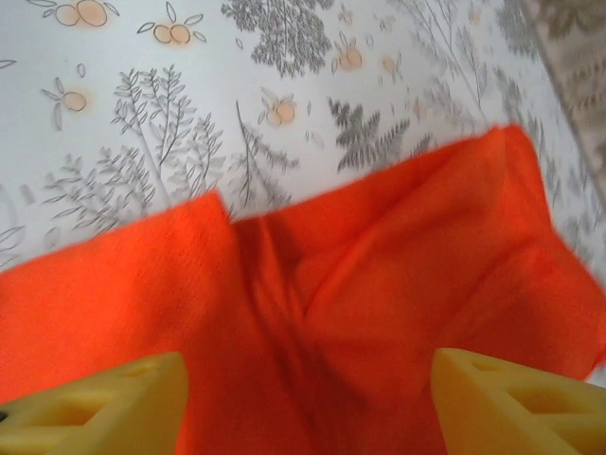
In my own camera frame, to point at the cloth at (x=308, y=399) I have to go down.
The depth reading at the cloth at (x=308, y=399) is 14.7 centimetres.
